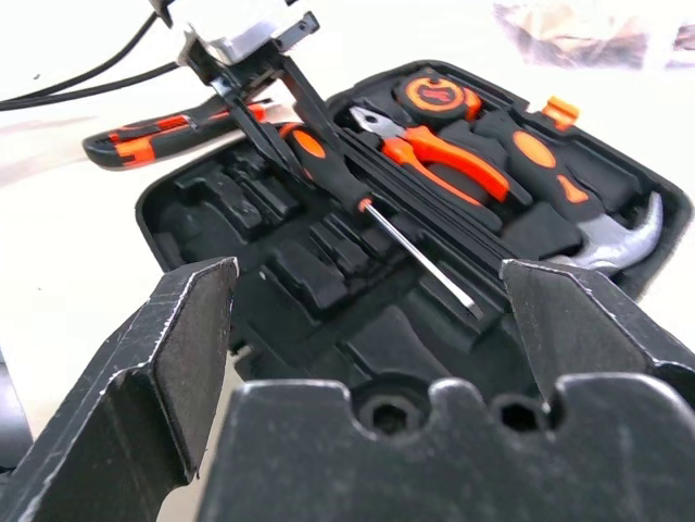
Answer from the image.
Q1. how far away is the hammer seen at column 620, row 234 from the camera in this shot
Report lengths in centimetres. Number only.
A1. 25.3

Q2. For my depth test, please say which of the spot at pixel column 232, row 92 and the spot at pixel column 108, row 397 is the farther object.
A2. spot at pixel column 232, row 92

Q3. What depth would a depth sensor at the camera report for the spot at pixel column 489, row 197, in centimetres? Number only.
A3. 28.3

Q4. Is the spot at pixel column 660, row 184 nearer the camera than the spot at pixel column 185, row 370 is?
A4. No

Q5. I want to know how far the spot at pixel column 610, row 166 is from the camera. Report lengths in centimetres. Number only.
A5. 29.0

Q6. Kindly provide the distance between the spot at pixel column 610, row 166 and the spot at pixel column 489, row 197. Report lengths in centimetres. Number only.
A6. 8.9

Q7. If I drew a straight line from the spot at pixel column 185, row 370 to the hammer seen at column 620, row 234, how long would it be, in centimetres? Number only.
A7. 26.7

